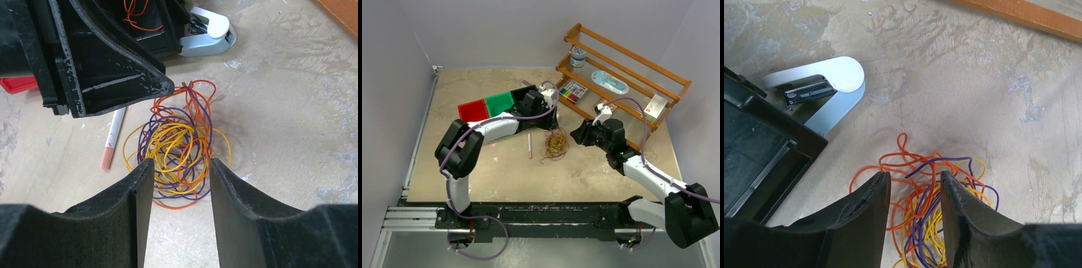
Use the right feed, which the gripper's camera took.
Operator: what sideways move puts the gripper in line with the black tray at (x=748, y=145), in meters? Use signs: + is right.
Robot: -0.119
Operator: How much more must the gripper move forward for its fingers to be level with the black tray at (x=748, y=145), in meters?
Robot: 0.028
